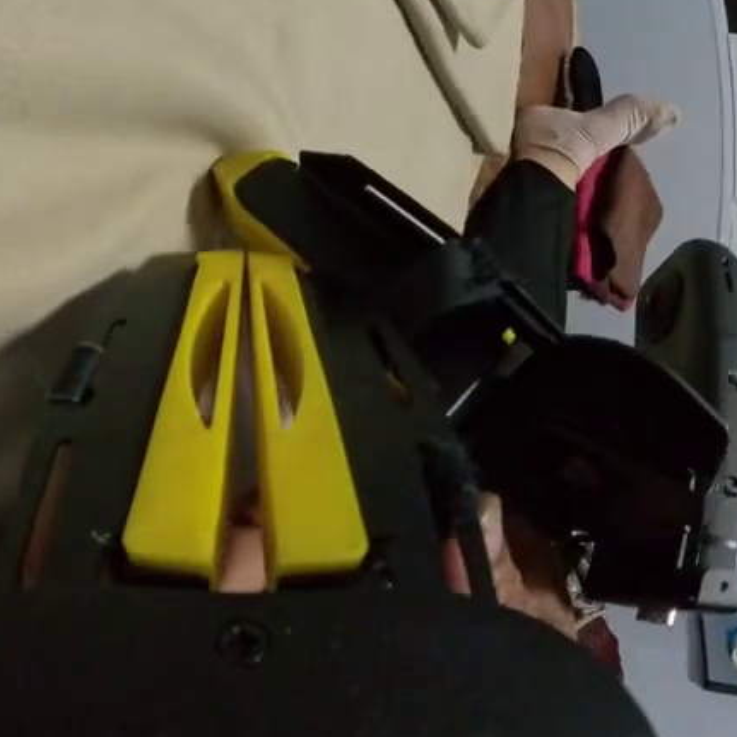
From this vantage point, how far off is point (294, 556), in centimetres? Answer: roughly 6.8 cm
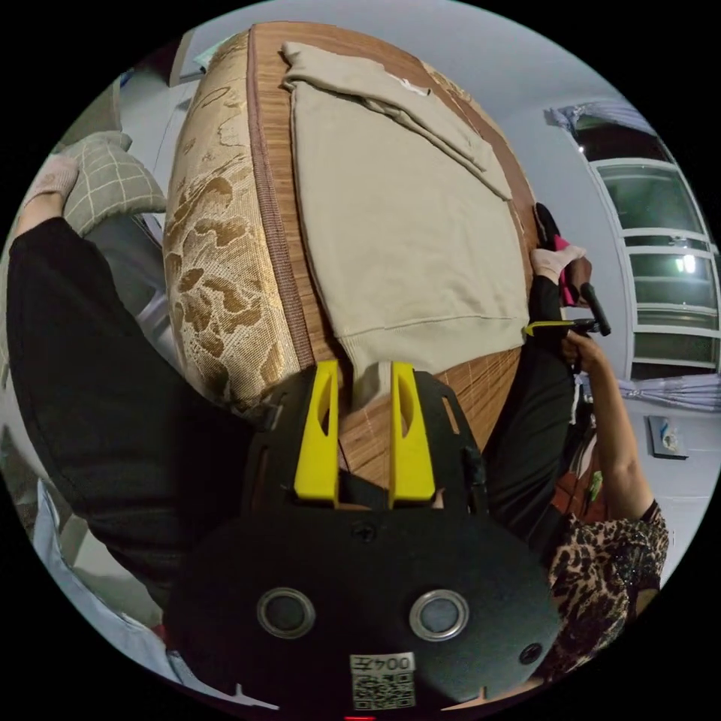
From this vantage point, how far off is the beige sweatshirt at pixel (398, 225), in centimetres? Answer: roughly 21.9 cm
